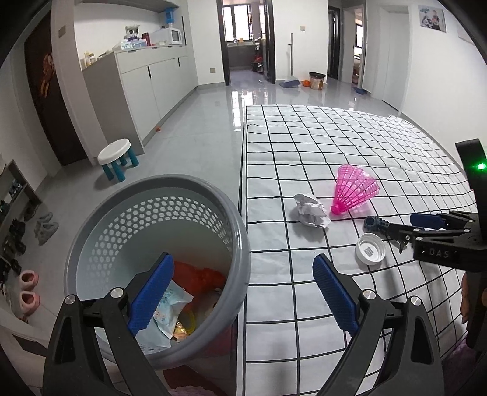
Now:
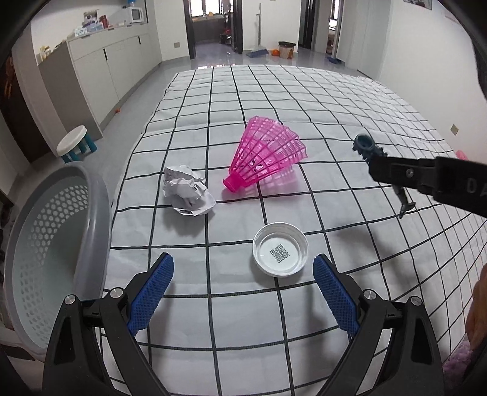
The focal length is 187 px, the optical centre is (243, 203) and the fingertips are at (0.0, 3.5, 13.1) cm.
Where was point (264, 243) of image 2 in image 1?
[361, 246]
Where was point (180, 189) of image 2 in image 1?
[313, 210]
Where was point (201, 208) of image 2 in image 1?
[322, 223]
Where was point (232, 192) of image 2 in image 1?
[335, 214]
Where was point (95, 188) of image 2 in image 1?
[229, 203]
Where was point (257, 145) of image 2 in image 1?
[352, 185]
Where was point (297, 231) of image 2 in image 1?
[378, 239]
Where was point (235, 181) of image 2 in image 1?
[341, 208]
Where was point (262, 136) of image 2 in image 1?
[355, 179]
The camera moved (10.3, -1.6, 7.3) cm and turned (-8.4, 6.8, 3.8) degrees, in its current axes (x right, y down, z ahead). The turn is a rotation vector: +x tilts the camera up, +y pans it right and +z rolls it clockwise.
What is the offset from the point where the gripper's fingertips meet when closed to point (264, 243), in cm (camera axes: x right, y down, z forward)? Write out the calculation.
Same point in image 1: (361, 246)
Lens distortion: too large to triangulate
Depth by eye ≈ 13.7 cm
Right of the camera = (x − centre x) × depth / focal length = (264 − 243) × 13.7 / 187 = 1.5 cm
Down from the camera = (y − centre y) × depth / focal length = (243 − 203) × 13.7 / 187 = 2.9 cm
Offset = (right, down, depth) − fingertips = (1.5, 2.9, 13.7) − (0.0, 3.5, 13.1) = (1.5, -0.6, 0.6) cm
If I closed now, would that point be between the fingertips? maybe
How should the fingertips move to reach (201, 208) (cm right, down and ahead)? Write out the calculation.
Same point in image 1: (322, 223)
Lens distortion: too large to triangulate
Depth by eye ≈ 14.3 cm
Right of the camera = (x − centre x) × depth / focal length = (201 − 243) × 14.3 / 187 = -3.2 cm
Down from the camera = (y − centre y) × depth / focal length = (208 − 203) × 14.3 / 187 = 0.4 cm
Offset = (right, down, depth) − fingertips = (-3.2, 0.4, 14.3) − (0.0, 3.5, 13.1) = (-3.2, -3.1, 1.2) cm
If I closed now, would that point be between the fingertips? no
